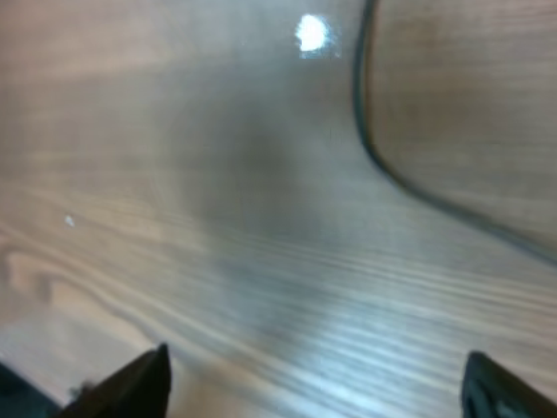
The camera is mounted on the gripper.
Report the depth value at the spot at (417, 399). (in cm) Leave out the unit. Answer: 25.3
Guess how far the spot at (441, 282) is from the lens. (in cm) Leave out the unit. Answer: 23.4
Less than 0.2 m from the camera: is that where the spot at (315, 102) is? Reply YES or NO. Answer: NO
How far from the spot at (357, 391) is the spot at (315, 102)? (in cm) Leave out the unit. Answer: 19.0
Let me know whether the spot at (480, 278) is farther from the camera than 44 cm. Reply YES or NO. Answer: NO
